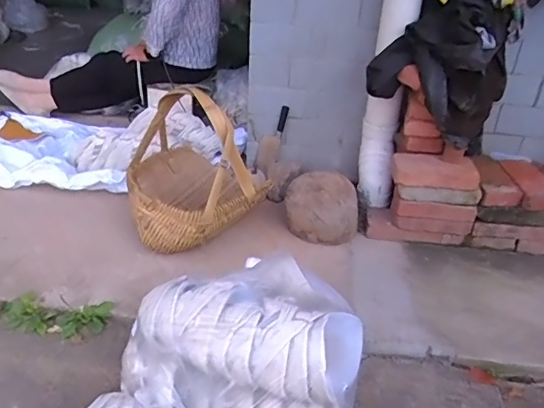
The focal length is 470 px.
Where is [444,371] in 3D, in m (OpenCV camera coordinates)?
(0.417, 0.407, 1.139)

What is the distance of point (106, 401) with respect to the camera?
0.894 m

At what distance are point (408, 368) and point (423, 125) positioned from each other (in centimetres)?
70.5

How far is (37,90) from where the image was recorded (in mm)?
2055

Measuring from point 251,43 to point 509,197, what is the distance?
0.968 metres

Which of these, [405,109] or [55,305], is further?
[405,109]

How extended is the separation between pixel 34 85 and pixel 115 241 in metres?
1.110

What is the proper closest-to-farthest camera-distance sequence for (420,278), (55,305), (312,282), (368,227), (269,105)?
(312,282)
(55,305)
(420,278)
(368,227)
(269,105)

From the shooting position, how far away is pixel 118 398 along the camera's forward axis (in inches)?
35.15

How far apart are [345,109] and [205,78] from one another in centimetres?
69.3

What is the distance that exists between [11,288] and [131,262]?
31.7 cm

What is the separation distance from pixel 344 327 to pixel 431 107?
0.738m

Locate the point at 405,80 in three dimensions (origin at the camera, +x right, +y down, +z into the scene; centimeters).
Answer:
(39.2, -36.5, 138.2)

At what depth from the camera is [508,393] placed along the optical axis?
43.41 inches

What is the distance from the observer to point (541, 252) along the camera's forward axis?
147.0 centimetres

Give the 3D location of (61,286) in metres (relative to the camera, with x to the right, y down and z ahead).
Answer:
(-0.572, 0.225, 1.279)

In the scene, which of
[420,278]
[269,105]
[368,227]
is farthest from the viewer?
[269,105]

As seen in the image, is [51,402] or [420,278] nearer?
[51,402]

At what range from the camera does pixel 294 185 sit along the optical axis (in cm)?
152.0

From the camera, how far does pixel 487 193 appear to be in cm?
140.7

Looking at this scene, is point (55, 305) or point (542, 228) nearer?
point (55, 305)

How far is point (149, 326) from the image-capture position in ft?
3.104

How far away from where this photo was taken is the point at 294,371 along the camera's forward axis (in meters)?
0.838
